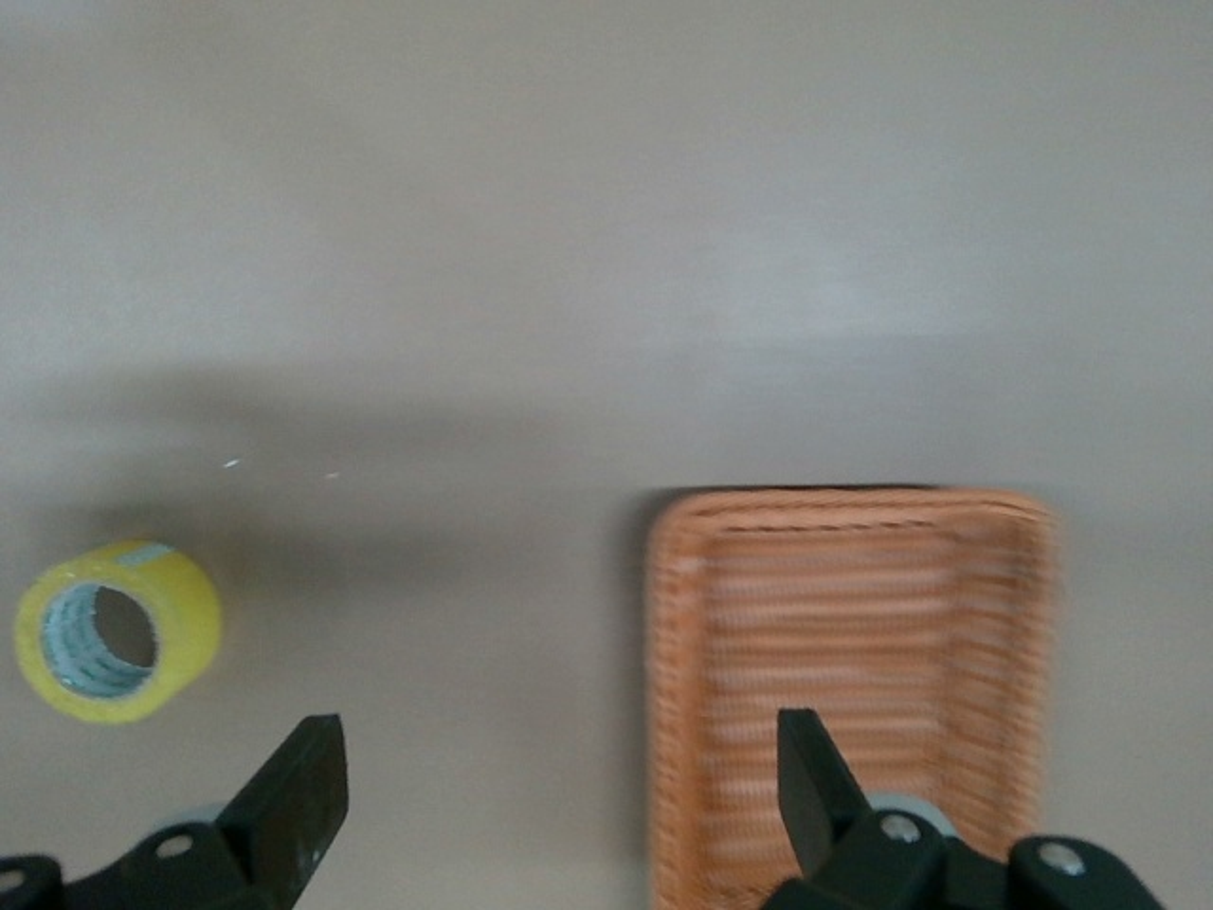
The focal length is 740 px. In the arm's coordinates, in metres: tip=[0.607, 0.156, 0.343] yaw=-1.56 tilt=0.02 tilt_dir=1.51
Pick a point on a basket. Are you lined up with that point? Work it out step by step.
Basket: pixel (855, 662)
Where the gripper would land: (598, 489)
Gap right in the picture ≈ 0.178 m
Gap up in the picture ≈ -0.125 m
Picture right, in the arm's axes = (cos(yaw), sin(yaw)) = (cos(-1.56), sin(-1.56)) = (0.011, -1.000)
Picture up, in the arm's axes = (-sin(yaw), cos(yaw)) = (1.000, 0.011)
Move = gap right · picture right + gap up · picture up = 0.178 · (0.011, -1.000) + (-0.125) · (1.000, 0.011) = (-0.123, -0.179) m
Target = tip + move = (0.607, 0.156) + (-0.123, -0.179) = (0.484, -0.023) m
Distance to move = √((-0.123)² + (-0.179)²) = 0.217 m
Lined up (within 0.02 m)? 0.217 ≥ 0.02, so no
